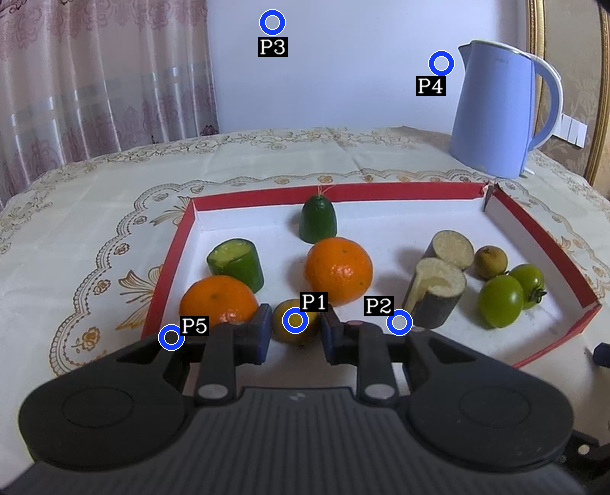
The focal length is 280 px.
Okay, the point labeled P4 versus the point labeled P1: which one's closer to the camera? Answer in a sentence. That's the point labeled P1.
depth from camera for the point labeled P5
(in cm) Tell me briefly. Roughly 9 cm.
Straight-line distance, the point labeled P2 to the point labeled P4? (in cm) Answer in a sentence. It's about 100 cm.
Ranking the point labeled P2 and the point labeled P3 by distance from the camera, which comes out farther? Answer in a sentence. The point labeled P3 lies farther out.
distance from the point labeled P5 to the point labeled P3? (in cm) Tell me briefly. Roughly 115 cm.
